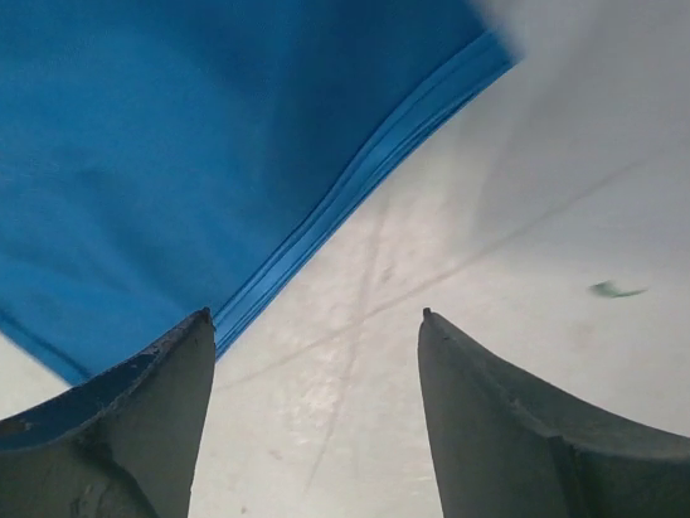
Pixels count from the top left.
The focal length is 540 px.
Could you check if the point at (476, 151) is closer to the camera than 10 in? yes
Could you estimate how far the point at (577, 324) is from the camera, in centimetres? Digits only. 16.8
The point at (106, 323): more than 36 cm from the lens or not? no
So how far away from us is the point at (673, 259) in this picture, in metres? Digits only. 0.149
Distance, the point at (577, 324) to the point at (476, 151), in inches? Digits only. 2.5
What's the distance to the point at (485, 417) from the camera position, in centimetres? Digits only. 9.2
